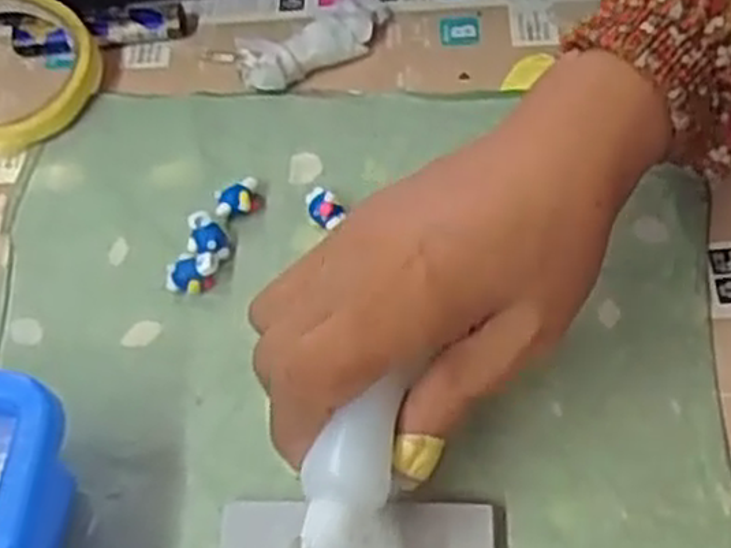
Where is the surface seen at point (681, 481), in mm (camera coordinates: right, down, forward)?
(119, 78, 358)

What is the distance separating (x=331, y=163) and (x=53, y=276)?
4.96 inches

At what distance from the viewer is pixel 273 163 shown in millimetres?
464

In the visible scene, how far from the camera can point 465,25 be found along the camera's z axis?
49.6 cm

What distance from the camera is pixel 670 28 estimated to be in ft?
1.083

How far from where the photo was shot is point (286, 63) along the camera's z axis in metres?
0.476

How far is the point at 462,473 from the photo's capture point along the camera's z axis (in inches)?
14.67

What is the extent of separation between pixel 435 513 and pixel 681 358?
0.117m

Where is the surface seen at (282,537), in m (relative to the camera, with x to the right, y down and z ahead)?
(-0.028, 0.094, 0.361)

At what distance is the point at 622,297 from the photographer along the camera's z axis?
403 mm

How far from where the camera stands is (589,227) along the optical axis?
31.9 centimetres

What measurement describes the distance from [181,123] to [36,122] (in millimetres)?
61

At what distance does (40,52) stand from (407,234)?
0.895 feet

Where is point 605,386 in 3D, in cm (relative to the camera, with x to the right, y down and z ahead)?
(9.6, 4.5, 38.4)

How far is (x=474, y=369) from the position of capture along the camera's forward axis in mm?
323

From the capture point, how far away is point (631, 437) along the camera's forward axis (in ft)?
1.217

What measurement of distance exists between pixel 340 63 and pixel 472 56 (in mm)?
63
